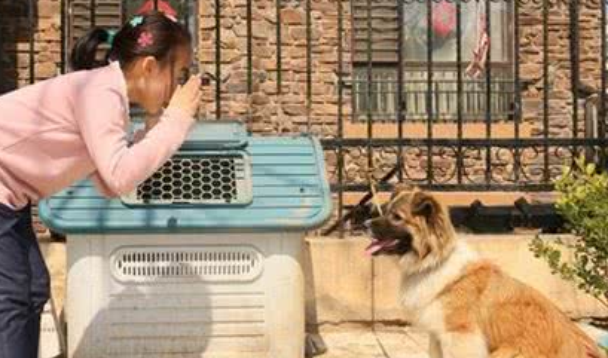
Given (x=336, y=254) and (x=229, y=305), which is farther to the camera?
(x=336, y=254)

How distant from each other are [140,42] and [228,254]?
1629 millimetres

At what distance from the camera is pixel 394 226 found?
13.4 feet

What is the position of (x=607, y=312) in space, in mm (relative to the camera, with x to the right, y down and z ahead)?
(2185, 967, 5973)

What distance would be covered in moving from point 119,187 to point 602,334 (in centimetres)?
330

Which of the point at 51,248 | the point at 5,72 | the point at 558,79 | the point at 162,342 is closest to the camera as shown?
the point at 162,342

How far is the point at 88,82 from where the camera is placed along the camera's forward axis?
288 centimetres

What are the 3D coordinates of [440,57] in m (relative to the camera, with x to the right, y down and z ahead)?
(2.00, -1.79, 11.89)

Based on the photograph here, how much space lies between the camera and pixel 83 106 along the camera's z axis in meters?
2.82

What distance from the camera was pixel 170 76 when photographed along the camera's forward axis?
305 centimetres

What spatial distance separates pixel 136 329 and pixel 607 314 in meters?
3.54

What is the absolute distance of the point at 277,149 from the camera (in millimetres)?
4718

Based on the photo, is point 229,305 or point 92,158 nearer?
point 92,158

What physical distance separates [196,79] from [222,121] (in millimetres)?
2127

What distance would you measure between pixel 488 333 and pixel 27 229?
2246 millimetres

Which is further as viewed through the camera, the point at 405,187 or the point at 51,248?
the point at 51,248

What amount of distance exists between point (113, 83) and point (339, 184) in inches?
127

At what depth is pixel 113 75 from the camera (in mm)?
2898

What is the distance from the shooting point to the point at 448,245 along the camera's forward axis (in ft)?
13.5

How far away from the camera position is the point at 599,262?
3.26m

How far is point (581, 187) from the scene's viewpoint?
323cm

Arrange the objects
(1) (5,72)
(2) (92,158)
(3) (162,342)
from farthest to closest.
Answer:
(1) (5,72) > (3) (162,342) > (2) (92,158)

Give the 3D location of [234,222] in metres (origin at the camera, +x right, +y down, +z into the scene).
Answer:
(-0.37, 0.23, 4.22)
